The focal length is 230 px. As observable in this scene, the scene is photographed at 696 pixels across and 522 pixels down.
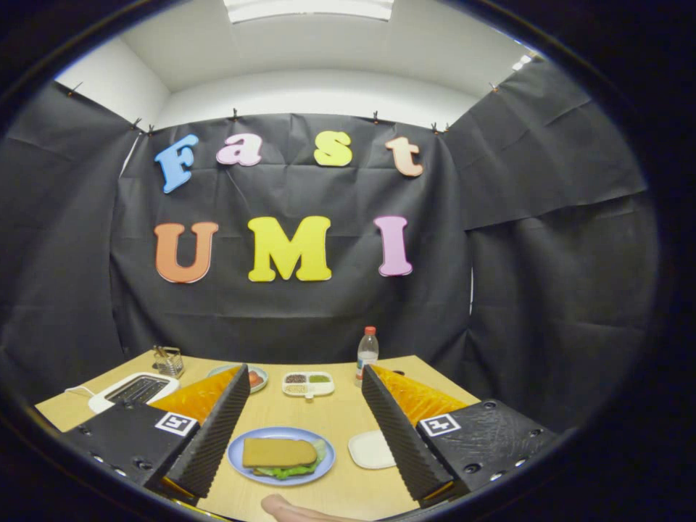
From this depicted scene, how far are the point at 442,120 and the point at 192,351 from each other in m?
2.082

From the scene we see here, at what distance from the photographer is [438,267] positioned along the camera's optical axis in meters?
1.057

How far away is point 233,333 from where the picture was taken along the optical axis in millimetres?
850

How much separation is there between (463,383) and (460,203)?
1099 millimetres

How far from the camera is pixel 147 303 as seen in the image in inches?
29.00

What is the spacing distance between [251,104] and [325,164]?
2.306 feet

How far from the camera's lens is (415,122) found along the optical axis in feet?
3.813

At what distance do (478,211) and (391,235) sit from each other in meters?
0.488

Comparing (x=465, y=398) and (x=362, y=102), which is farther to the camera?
(x=362, y=102)

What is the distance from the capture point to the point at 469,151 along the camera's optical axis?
0.993 meters

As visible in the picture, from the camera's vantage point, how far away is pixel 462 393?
0.504 metres

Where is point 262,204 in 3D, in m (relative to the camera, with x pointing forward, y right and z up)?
(0.958, -0.370, 0.293)

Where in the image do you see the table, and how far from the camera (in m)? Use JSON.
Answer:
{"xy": [280, 413], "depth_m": 0.448}

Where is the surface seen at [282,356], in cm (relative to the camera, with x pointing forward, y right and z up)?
(88.6, -26.7, -46.5)

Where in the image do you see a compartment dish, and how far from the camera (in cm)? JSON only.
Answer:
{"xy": [308, 385], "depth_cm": 60.4}

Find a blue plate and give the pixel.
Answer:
[238, 458]

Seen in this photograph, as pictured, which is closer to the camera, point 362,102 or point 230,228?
point 230,228

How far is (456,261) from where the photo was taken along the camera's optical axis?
1.061m

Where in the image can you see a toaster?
(133,391)

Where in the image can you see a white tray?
(370, 449)

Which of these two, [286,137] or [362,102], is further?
[362,102]

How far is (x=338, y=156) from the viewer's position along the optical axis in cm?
105.5
